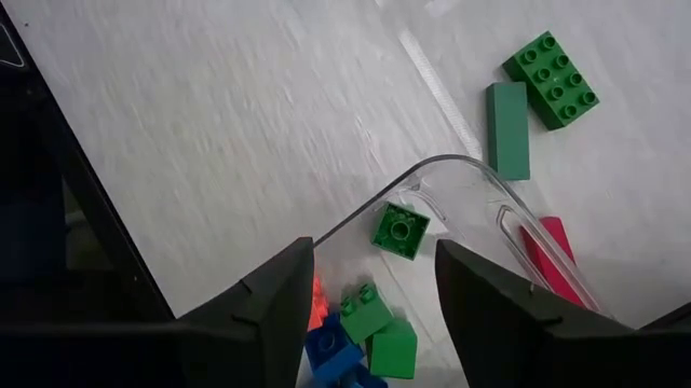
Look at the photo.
- How far does the small green block at pixel x=365, y=314 lie from the point of view of this shot?
A. 0.242m B. 0.171m
- A
- How far does the small square blue block at pixel x=335, y=355 lie from the point of view of this shot?
A. 0.234m B. 0.152m C. 0.064m D. 0.099m
- A
- Determine whether the small green block at pixel x=365, y=314 is narrower than 0.05m.
A. No B. Yes
- B
- How far would I have to move to get from the small square blue block at pixel x=335, y=355 to the small green block at pixel x=365, y=314 in a straight line?
A. 0.033m B. 0.066m
- A
